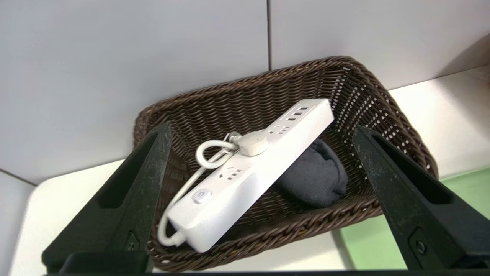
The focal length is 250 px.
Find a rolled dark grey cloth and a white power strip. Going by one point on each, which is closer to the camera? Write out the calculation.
Rolled dark grey cloth: at (316, 178), depth ~ 28.7 cm
White power strip: at (248, 172), depth ~ 24.5 cm
Comparison: 24.5 < 28.7
Closer to the camera: white power strip
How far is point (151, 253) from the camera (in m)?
0.226
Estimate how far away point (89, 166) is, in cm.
40.5
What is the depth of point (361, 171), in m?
0.330
